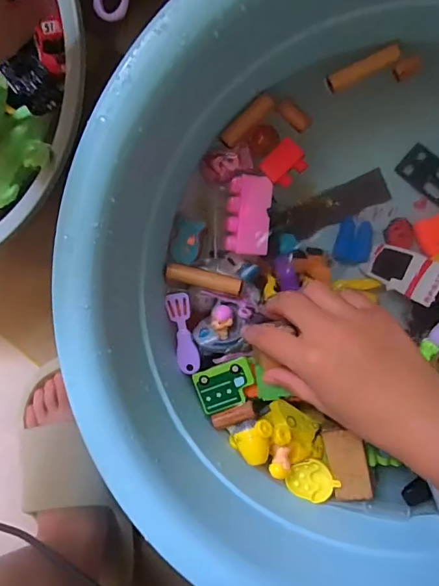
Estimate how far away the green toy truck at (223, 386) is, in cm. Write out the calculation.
Edges: (197, 396), (253, 375)
Physical span ≈ 4.9 cm
Span in the image = √((253 - 197)² + (396 - 375)²) = 60 px
Focal length ≈ 430 px
Distance = focal length × physical span / span in the image = 430 × 4.9 / 60 = 35.1 cm
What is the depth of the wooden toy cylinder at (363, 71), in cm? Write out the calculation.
Edges: (328, 86), (400, 50)
Physical span ≈ 5.8 cm
Span in the image = √((400 - 328)² + (86 - 50)²) = 80 px
Distance = focal length × physical span / span in the image = 430 × 5.8 / 80 = 31.2 cm
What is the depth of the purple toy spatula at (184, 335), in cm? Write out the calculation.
Edges: (175, 292), (191, 375)
Physical span ≈ 6.9 cm
Span in the image = √((191 - 175)² + (375 - 292)²) = 85 px
Distance = focal length × physical span / span in the image = 430 × 6.9 / 85 = 34.9 cm
